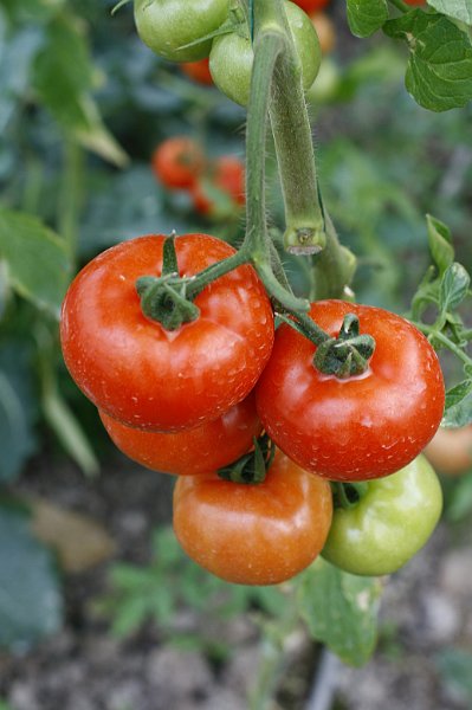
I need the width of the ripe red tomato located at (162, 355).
7.1 cm
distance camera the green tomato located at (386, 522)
55.0 cm
